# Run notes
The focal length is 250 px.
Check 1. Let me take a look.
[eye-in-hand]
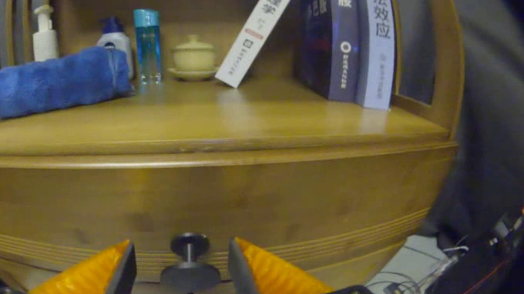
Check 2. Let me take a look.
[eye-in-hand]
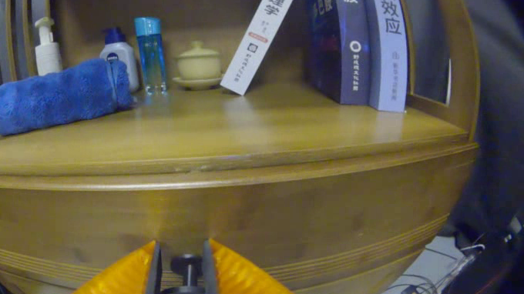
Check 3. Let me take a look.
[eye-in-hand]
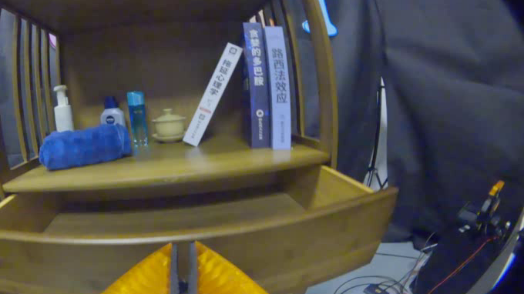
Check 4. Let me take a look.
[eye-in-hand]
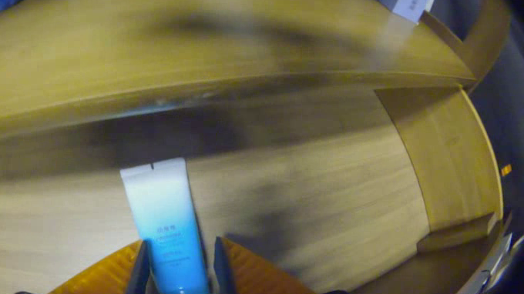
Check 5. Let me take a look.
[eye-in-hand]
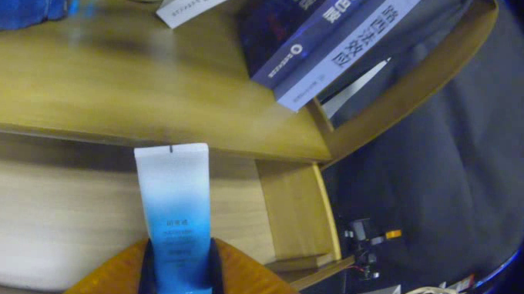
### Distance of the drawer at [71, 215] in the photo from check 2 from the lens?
11.3 cm

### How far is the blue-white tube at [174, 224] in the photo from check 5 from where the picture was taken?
11.6 cm

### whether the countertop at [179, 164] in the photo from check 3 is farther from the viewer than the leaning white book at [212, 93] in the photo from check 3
no

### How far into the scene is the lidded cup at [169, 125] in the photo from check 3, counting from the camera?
54.6 cm

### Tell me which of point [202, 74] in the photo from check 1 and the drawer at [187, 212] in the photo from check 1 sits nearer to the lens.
the drawer at [187, 212] in the photo from check 1

